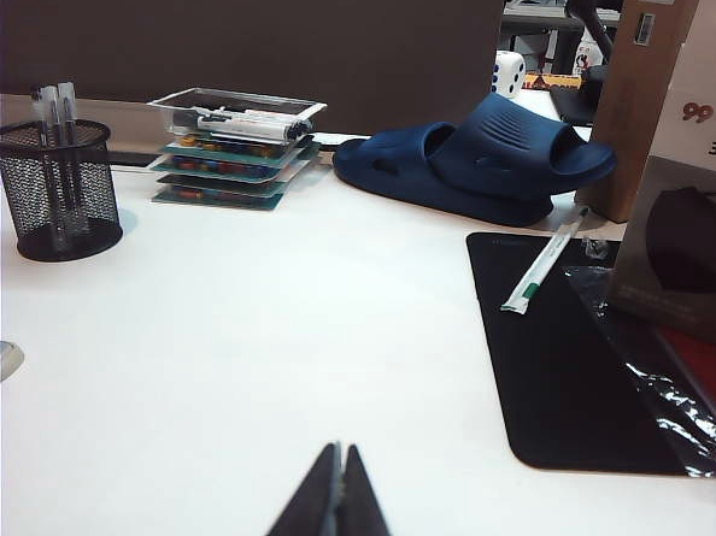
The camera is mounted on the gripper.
1. What's the straight-line gap from fingertip to the wrapped straw?
It measures 41.6 cm.
2. how far ahead of the gripper tips is the pen cup along its axis
33.2 cm from the fingertips.
3. What lateral offset separates the mask from the gripper's fingertips?
My estimate is 20.8 cm right.
4. Which way is the pen cup from the gripper, left or right?
I'd say left.
5. Find the depth of the mask.
The depth is 35.4 cm.
